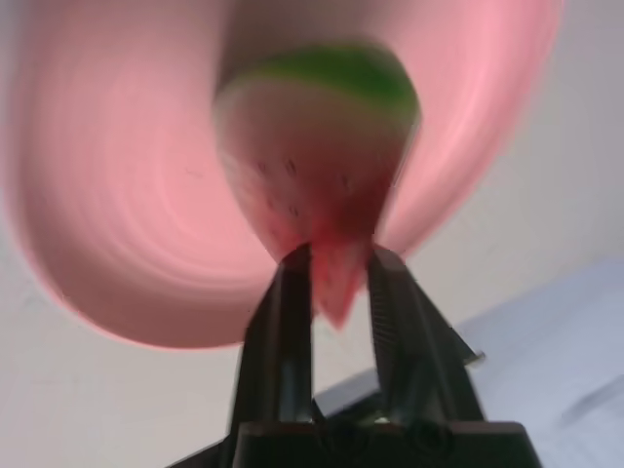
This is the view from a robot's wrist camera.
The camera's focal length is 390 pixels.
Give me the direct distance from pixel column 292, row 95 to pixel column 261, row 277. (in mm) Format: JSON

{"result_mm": 95}

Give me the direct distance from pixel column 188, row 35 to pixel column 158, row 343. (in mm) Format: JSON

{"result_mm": 149}

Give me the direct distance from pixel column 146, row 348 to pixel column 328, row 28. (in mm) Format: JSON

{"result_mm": 169}

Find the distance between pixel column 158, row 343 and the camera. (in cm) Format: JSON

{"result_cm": 19.3}

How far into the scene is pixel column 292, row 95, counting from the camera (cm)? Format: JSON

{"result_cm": 10.8}

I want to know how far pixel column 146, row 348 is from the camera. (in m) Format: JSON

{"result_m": 0.194}

